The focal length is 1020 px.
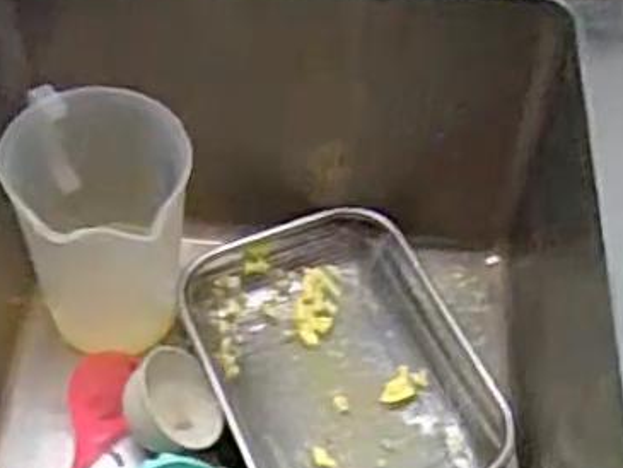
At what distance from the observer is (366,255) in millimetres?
945

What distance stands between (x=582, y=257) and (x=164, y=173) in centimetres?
37.8

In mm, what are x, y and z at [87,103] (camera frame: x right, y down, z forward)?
(-183, -107, 829)

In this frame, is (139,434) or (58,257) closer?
(139,434)

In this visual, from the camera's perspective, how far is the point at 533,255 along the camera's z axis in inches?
37.29

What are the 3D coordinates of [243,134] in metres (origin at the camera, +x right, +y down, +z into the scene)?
(-0.062, -0.091, 0.928)

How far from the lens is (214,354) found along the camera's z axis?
902mm

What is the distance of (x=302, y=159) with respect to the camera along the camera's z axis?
0.943 meters

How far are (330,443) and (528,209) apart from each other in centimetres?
27.7

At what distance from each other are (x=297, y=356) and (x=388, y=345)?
0.086 m

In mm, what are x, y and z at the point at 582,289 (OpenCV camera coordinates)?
(236, 49, 896)

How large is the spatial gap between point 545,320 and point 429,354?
10.8 cm

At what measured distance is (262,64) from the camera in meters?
0.863

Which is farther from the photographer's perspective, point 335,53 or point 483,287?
point 483,287

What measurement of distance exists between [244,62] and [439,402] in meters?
0.336

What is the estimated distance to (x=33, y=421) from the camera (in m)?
0.873

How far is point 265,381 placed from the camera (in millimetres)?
896

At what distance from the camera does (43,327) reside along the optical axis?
89.0cm

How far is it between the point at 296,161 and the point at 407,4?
0.678 feet

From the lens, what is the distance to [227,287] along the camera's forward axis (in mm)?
944
